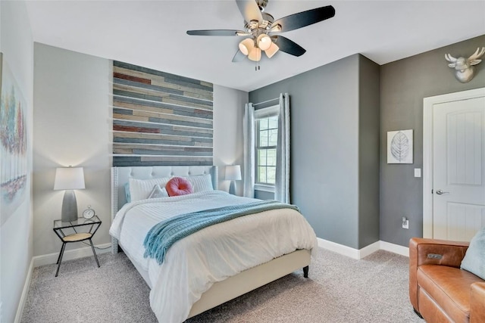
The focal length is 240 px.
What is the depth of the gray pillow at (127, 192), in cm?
336.9
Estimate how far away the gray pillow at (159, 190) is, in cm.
329.5
